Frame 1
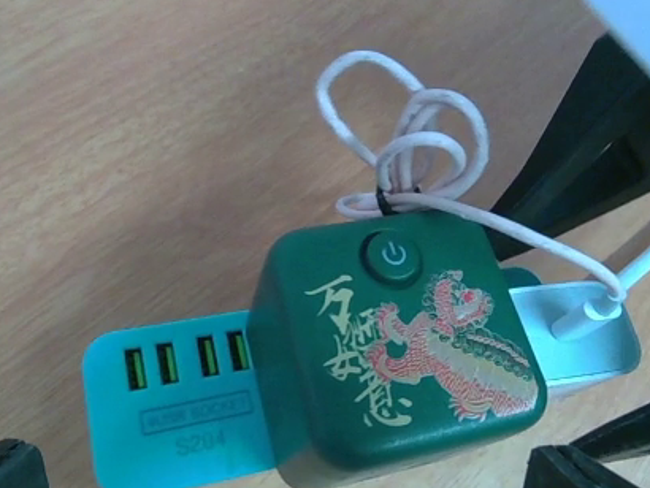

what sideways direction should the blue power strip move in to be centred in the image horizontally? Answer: Right.
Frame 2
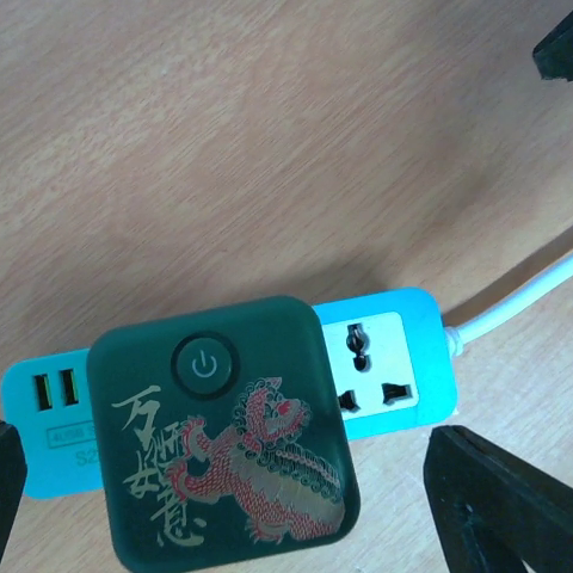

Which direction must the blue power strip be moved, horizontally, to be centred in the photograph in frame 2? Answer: Left.
